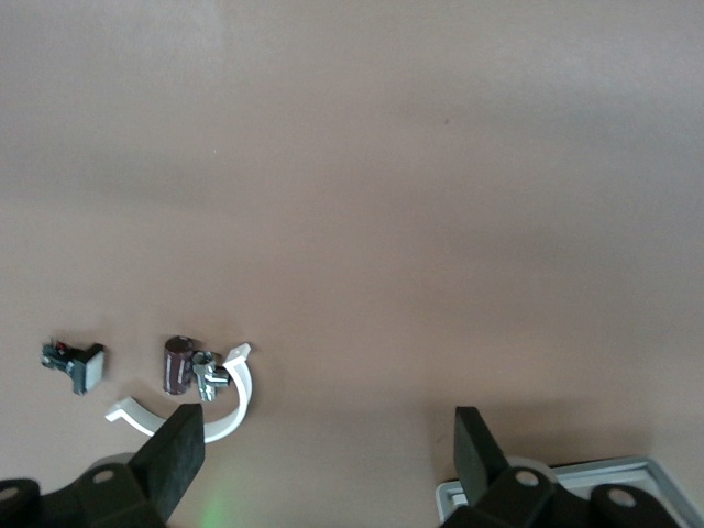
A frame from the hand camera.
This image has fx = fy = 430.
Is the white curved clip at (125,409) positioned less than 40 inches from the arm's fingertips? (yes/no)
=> yes
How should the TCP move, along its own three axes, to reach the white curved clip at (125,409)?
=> 10.3 inches left / 5.2 inches down / 12.7 inches forward
